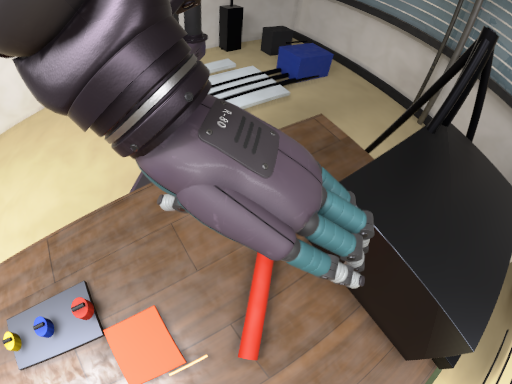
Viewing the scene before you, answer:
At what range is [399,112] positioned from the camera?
2.384 metres

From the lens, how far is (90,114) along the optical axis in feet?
0.246

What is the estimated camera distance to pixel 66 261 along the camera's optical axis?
0.452m

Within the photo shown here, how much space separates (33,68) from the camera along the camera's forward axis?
0.065 metres

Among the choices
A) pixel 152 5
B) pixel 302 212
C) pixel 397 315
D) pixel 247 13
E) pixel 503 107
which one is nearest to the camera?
pixel 152 5

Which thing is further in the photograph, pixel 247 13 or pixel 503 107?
pixel 247 13

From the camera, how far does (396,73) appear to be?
2.394m

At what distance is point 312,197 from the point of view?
131 millimetres

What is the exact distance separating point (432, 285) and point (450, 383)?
149.3 cm

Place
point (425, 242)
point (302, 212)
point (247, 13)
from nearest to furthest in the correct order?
1. point (302, 212)
2. point (425, 242)
3. point (247, 13)

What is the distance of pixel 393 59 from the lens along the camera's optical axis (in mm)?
2330

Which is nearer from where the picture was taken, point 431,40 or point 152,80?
point 152,80

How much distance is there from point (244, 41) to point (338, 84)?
1552 mm

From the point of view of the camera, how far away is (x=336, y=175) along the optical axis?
0.670m

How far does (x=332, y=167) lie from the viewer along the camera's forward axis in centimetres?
68.7

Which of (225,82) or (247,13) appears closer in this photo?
(225,82)

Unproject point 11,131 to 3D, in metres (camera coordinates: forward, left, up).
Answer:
(1.806, 2.824, 0.699)

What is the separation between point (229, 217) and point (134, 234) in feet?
1.626

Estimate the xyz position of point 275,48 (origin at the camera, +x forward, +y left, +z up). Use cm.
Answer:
(279.2, -24.8, 182.8)

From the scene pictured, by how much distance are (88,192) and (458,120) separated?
3489 mm

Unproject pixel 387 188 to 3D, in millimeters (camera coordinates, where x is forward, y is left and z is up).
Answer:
(395, -231, 6)

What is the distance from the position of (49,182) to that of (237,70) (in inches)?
83.25

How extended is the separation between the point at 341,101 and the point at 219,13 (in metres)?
1.878
